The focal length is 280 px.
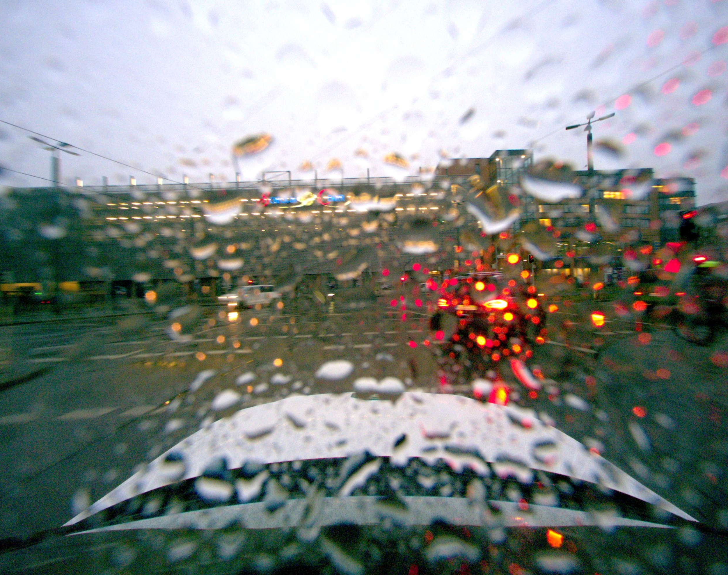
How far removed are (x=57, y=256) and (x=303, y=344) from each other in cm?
2550

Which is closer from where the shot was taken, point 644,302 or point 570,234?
point 644,302

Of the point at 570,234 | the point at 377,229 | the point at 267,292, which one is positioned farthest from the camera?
the point at 570,234

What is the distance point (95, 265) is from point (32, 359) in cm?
6886

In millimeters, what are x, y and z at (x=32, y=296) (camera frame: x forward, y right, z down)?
(61355, -70277, 1831)

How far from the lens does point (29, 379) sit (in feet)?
15.9

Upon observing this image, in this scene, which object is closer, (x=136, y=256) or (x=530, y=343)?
(x=530, y=343)

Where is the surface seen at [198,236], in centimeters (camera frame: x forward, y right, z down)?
(5673, -3279, -1008)

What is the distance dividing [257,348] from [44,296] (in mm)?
80999

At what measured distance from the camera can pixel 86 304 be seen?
3454cm

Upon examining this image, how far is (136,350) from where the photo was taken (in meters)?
7.00

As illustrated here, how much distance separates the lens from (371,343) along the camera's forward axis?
729cm

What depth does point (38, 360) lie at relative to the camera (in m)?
6.28

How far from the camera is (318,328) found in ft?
32.2

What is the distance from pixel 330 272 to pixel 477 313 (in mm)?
51082

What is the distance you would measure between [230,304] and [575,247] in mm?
70812

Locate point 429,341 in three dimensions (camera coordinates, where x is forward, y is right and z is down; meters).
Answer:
(7.07, 1.64, 1.34)

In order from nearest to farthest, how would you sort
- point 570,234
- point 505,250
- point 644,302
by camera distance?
point 644,302
point 505,250
point 570,234

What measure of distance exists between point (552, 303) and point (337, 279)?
43392mm

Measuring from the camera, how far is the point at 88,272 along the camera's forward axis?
57957 millimetres

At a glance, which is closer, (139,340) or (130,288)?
(139,340)

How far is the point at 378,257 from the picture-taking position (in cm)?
5645

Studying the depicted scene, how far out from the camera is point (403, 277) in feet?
193
